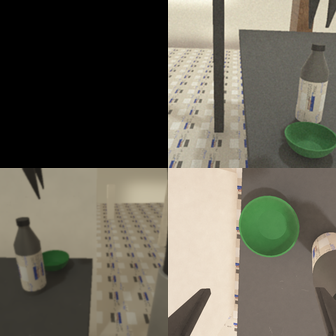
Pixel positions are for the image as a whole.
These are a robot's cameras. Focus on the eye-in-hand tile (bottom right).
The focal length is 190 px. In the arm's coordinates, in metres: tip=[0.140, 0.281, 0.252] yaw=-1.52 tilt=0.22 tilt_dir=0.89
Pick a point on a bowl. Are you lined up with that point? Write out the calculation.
Bowl: pixel (268, 226)
Spot straight below the gripper: (293, 227)
Gap right in the image: about -0.047 m
Gap up in the image: about -0.002 m
Image right, in the arm's axes = (cos(yaw), sin(yaw)) = (cos(-1.52), sin(-1.52)) = (0.051, -0.999)
Image up, in the arm's axes = (-sin(yaw), cos(yaw)) = (0.999, 0.051)
Move = gap right * image right + gap up * image up = -0.047 * (0.051, -0.999) + (-0.002) * (0.999, 0.051) = (-0.004, 0.047) m
Goal = tip + move = (0.140, 0.281) + (-0.004, 0.047) = (0.136, 0.328) m
Length of the move = sqrt((-0.004)^2 + 0.047^2) = 0.047 m
Lined up (within 0.02 m)? 0.047 >= 0.02, so no
